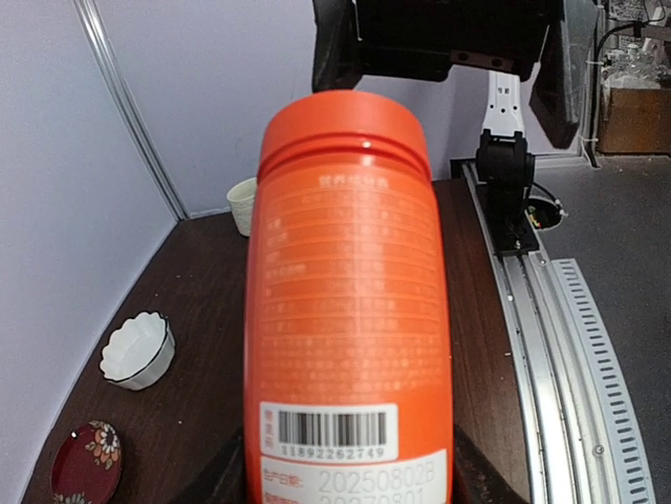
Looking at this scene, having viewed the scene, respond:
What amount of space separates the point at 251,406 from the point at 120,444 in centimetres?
45.8

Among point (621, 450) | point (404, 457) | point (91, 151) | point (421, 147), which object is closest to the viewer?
point (404, 457)

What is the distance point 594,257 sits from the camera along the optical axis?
1.426 feet

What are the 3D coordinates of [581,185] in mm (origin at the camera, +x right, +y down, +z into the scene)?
(454, -149, 566)

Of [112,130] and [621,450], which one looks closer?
[621,450]

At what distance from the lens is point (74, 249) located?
559 millimetres

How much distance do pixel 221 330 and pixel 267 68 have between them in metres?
0.513

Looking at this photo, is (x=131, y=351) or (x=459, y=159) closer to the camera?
(x=131, y=351)

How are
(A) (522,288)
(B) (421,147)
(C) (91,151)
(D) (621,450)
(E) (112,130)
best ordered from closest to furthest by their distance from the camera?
(B) (421,147) < (D) (621,450) < (A) (522,288) < (C) (91,151) < (E) (112,130)

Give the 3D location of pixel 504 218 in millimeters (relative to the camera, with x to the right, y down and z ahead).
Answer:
(253, -70, 520)

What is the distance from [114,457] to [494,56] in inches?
22.75

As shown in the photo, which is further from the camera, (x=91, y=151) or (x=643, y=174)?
(x=91, y=151)

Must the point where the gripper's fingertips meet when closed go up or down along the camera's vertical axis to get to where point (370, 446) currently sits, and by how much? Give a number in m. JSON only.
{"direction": "up", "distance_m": 0.019}

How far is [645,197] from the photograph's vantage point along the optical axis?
494 millimetres

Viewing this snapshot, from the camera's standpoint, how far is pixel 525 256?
47.4 centimetres

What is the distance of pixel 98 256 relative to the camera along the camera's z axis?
61.7 cm

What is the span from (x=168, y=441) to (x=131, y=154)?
67.3cm

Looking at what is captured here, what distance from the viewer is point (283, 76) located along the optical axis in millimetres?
643

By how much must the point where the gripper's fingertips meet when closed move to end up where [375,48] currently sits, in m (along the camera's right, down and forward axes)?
(0.016, -0.170, 0.076)

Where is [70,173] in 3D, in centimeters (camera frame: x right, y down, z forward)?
(-55.8, -18.1, 55.3)

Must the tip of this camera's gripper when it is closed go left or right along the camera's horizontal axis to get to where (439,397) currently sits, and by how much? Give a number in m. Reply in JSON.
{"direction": "right", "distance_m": 0.019}

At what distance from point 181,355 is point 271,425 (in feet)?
1.639

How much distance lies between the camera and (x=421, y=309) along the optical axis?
0.072 metres

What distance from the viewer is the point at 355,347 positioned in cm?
6.5

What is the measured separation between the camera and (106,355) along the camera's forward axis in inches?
18.45

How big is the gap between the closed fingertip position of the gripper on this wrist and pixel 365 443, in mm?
39

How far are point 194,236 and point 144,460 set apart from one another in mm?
518
